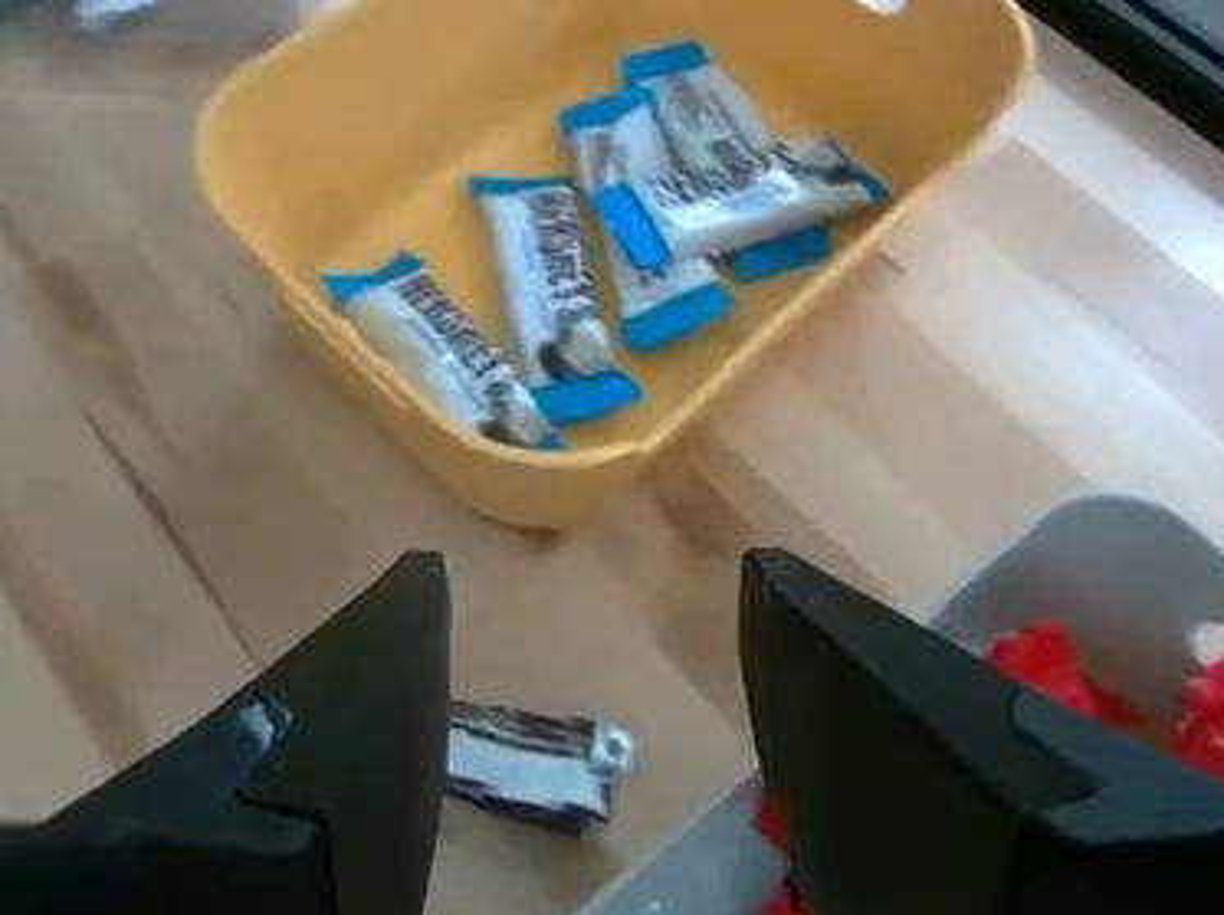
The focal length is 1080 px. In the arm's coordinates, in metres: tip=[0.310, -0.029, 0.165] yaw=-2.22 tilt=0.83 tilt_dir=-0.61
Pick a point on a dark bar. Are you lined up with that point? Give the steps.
Dark bar: pixel (533, 762)
Where the gripper would land if it went straight down: (587, 819)
Gap right in the picture ~ -0.013 m
Gap up in the picture ~ 0.013 m
Picture right, in the arm's axes = (cos(yaw), sin(yaw)) = (cos(-2.22), sin(-2.22)) = (-0.605, -0.797)
Picture up, in the arm's axes = (-sin(yaw), cos(yaw)) = (0.797, -0.605)
Move = gap right * picture right + gap up * picture up = -0.013 * (-0.605, -0.797) + 0.013 * (0.797, -0.605) = (0.018, 0.002) m
Target = tip + move = (0.310, -0.029) + (0.018, 0.002) = (0.328, -0.027) m
Distance to move = sqrt(0.018**2 + 0.002**2) = 0.018 m
Lined up (within 0.02 m)? 0.018 < 0.02, so yes
